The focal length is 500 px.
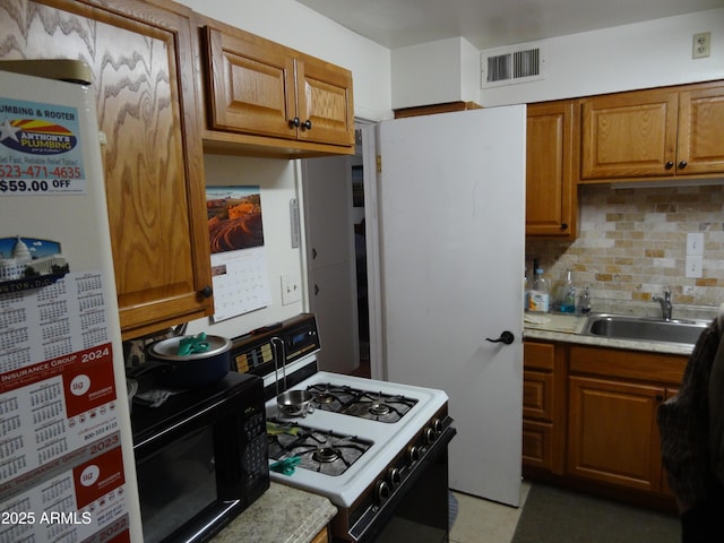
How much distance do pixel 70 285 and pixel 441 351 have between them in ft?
7.01

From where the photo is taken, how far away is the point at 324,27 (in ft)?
7.46

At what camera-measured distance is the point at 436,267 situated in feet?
8.37

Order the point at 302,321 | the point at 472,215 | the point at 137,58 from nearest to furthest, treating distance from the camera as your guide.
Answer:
the point at 137,58 < the point at 302,321 < the point at 472,215

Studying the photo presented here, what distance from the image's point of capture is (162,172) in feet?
3.75

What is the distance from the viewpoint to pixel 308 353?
2043mm

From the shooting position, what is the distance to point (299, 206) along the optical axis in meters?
2.14

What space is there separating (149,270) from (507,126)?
1763mm

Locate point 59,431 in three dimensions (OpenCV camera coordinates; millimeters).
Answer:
(-390, 206, 639)

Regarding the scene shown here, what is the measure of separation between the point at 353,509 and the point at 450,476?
5.13 feet

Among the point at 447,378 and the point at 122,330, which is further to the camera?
the point at 447,378

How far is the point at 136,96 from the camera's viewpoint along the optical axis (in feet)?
3.54

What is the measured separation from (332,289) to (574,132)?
210cm

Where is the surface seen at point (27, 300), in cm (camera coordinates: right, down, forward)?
(-41, 3, 60)

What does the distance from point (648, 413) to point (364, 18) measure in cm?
229

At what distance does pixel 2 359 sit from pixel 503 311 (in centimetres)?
214

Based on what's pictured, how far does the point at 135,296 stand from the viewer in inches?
43.6

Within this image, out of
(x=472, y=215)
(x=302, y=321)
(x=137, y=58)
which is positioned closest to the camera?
(x=137, y=58)

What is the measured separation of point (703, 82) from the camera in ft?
7.73

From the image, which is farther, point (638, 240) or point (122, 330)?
point (638, 240)

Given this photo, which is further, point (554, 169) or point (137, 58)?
point (554, 169)

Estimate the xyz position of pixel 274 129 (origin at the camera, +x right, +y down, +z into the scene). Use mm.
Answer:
(-260, -421, 1470)

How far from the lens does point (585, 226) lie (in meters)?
2.92
